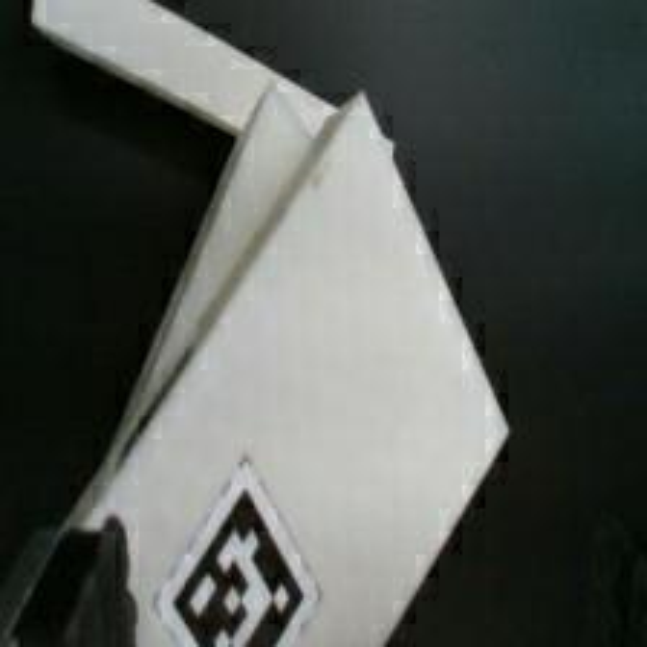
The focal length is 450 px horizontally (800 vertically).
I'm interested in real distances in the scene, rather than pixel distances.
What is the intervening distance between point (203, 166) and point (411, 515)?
18.3 centimetres

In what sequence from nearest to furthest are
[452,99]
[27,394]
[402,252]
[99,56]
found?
1. [402,252]
2. [99,56]
3. [27,394]
4. [452,99]

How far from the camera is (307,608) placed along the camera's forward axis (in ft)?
0.322

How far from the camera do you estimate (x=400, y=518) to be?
102 mm

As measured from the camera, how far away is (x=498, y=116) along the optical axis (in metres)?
0.289

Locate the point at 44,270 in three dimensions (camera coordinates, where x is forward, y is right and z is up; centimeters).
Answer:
(23.1, -14.3, 1.4)

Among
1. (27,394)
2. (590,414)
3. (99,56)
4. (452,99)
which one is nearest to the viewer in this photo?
(99,56)

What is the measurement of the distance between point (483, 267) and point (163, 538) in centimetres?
24.9

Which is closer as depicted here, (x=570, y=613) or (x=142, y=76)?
(x=142, y=76)

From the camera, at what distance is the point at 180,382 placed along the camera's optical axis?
0.088 meters

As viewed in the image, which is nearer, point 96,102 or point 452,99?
point 96,102

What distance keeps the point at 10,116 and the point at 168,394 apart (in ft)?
0.635

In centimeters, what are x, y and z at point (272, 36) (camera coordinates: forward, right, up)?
(25.1, -3.0, 8.7)

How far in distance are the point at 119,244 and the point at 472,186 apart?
0.207 m

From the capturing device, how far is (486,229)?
29.3cm

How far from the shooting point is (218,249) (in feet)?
0.383

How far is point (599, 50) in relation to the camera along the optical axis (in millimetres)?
305

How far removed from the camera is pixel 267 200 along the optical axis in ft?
0.391

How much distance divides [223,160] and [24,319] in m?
0.109

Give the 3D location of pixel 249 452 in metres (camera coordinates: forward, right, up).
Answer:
(0.092, -0.016, -0.015)

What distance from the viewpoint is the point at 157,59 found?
210 millimetres

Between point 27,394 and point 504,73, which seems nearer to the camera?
point 27,394
